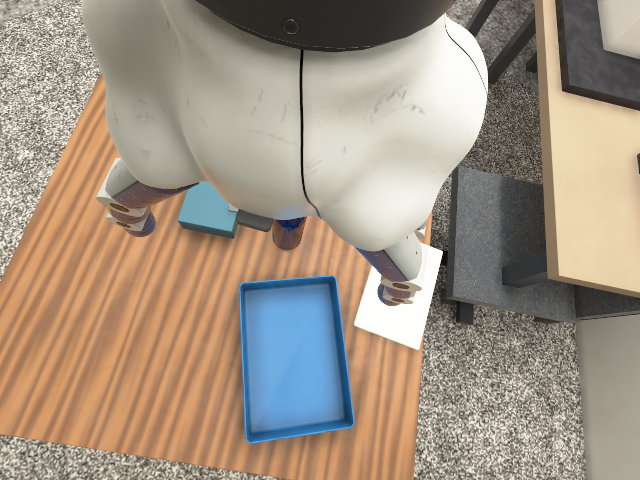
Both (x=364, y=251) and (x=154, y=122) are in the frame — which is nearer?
(x=154, y=122)

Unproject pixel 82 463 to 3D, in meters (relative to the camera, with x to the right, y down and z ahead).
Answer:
(-0.819, 0.770, 1.194)

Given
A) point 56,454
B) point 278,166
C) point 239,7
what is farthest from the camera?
point 56,454

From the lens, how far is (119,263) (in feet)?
2.177

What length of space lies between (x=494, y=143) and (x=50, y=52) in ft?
7.480

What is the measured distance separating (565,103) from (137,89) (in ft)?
4.247

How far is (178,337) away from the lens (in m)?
0.637

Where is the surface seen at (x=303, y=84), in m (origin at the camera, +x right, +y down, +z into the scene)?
(-0.004, -0.039, 0.086)

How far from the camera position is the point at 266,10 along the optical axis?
0.067m

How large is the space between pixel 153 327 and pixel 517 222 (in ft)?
3.839

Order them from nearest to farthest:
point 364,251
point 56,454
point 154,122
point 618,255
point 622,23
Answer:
point 154,122 < point 364,251 < point 618,255 < point 622,23 < point 56,454

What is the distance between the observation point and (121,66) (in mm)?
115

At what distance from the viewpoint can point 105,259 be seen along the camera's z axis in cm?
66.3

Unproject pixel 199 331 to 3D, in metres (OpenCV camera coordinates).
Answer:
(-0.224, 0.170, 0.645)

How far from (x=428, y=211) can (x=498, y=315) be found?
164.6cm

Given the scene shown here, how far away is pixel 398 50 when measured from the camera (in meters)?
0.090

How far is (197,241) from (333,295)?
0.962 feet

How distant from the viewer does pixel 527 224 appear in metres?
1.213

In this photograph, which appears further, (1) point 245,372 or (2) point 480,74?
(1) point 245,372

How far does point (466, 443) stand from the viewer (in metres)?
1.378

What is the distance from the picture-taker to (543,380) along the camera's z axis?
4.912ft

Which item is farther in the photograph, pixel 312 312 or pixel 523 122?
pixel 523 122

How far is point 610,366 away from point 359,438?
1348mm
